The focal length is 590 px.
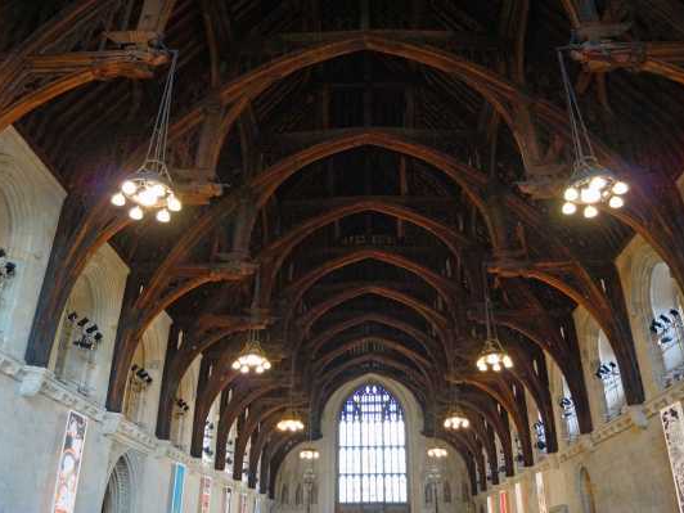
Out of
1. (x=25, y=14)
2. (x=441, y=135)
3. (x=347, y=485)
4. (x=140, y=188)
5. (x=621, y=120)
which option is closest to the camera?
(x=140, y=188)

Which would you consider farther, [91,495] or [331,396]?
[331,396]

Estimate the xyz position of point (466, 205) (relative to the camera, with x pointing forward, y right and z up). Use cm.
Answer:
(1858, 392, 163)

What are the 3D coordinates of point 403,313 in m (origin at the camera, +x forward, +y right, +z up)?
(28.52, 2.96, -2.74)

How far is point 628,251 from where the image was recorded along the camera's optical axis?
14884 mm

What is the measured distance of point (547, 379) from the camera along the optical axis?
21.8m

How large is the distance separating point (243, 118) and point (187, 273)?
428cm

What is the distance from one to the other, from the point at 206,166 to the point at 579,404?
44.3 feet

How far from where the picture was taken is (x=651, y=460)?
45.1ft

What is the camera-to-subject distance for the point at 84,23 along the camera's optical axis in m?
9.17

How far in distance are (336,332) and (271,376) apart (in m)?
3.78

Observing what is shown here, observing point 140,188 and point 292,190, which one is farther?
point 292,190

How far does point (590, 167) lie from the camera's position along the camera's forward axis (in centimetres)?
789

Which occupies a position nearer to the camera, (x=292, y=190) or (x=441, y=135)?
(x=441, y=135)

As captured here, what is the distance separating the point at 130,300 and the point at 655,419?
44.0 ft

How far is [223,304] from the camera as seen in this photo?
19.7 metres

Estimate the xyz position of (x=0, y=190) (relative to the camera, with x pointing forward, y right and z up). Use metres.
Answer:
(11.50, -6.53, 1.26)

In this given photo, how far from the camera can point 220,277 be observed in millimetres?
15078

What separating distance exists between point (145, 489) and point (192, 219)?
8.01 m

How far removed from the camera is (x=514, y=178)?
15.5m

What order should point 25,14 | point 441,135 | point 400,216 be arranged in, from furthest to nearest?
point 400,216
point 441,135
point 25,14

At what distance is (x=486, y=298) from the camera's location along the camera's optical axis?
17696 millimetres

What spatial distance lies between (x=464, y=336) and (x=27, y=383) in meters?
14.7
